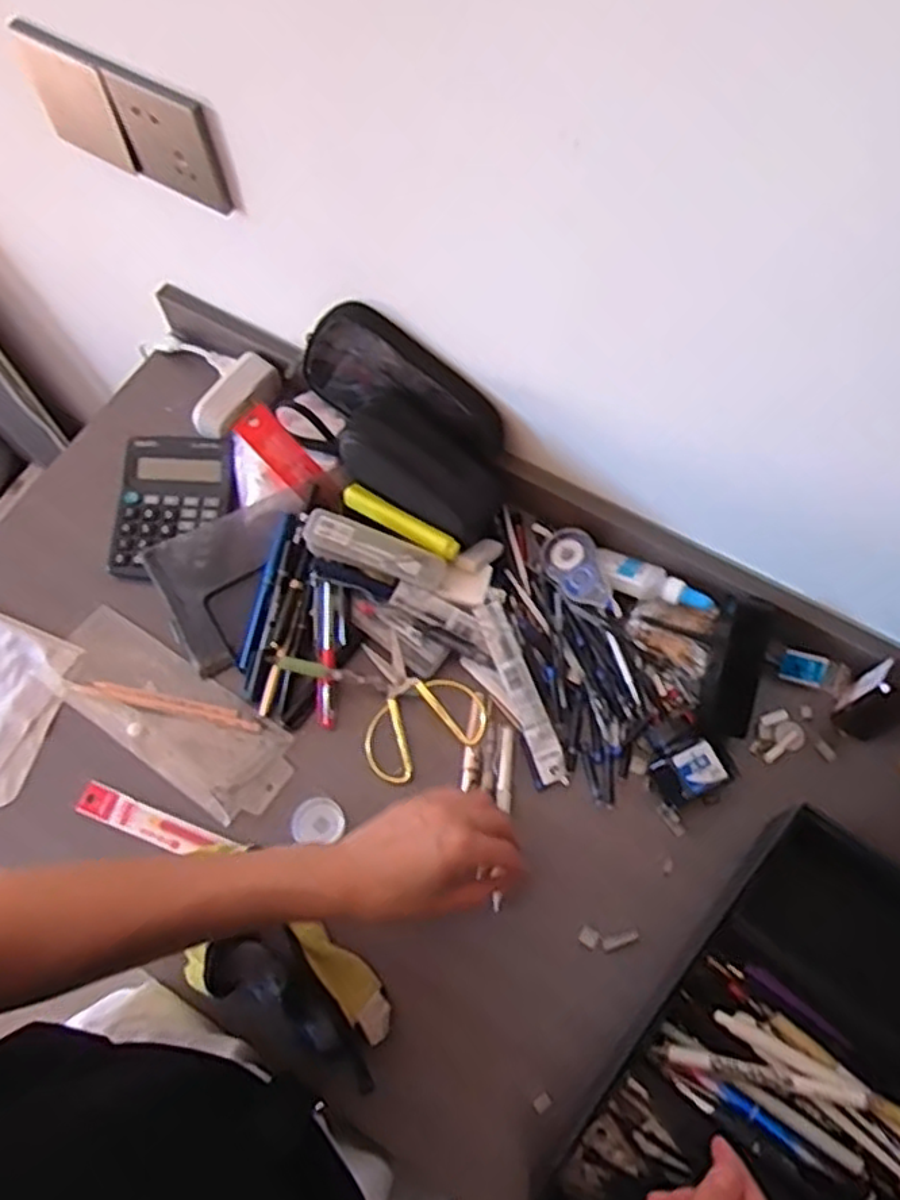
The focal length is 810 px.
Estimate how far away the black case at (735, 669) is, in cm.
64.0
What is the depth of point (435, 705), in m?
0.650
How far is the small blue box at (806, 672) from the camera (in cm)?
65.5
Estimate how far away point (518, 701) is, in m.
0.654
